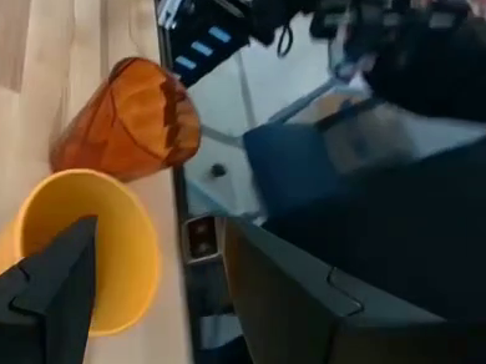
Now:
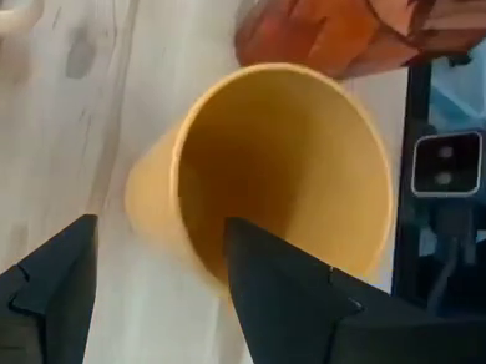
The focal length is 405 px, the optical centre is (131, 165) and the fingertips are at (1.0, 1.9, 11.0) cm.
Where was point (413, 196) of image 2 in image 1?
[188, 262]
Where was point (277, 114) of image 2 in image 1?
[84, 204]
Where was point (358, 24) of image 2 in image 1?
[124, 145]
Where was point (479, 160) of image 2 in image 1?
[216, 231]
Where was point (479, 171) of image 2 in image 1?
[217, 239]
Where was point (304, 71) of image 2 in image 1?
[99, 174]
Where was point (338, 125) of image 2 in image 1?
[122, 208]
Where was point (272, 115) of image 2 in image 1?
[81, 205]
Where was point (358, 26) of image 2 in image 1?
[125, 147]
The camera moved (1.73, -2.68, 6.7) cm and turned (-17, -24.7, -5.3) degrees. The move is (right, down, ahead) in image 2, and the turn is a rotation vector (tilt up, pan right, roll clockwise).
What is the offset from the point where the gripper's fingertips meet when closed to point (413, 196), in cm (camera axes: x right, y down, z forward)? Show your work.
Match in image 1: (188, 262)
Lens distortion: small
With the camera's turn undone = (188, 262) rotated by (17, 24.7, 5.3) degrees = (381, 159)
Disparity in y = 159 - 196 = -37 px
Pixels from centre = 159 - 165 = -6 px
Depth = (focal length × move down - pixels from centre × move ahead) / disparity = (405 × (-2.68) - (-6) × 6.7) / (-37) = (-1085.4 - (-40.2)) / (-37) = -1045.2 / (-37) = 28.2 cm
Right of the camera ≈ 19.9 cm
Down from the camera ≈ 2.2 cm
Offset = (right, down, depth) - fingertips = (19.9, 2.2, 28.2) - (1.0, 1.9, 11.0) = (18.9, 0.3, 17.2) cm
Would closing now pinch that exact spot? no
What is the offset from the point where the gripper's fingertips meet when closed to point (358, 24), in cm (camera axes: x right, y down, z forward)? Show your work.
Match in image 1: (124, 145)
Lens distortion: small
With the camera's turn undone = (124, 145) rotated by (17, 24.7, 5.3) degrees = (325, 17)
Disparity in x = 325 - 358 = -33 px
Pixels from centre = 325 - 131 = 194 px
Depth = (focal length × move right - pixels from centre × move ahead) / disparity = (405 × 1.73 - 194 × 6.7) / (-33) = (700.65 - 1299.8) / (-33) = -599.15 / (-33) = 18.2 cm
Right of the camera = (x - centre x) × depth / focal length = (358 - 131) × 18.2 / 405 = 10.2 cm
Down from the camera = (y - centre y) × depth / focal length = (24 - 165) × 18.2 / 405 = -6.3 cm
Offset = (right, down, depth) - fingertips = (10.2, -6.3, 18.2) - (1.0, 1.9, 11.0) = (9.2, -8.2, 7.2) cm
Would closing now pinch that exact spot? no
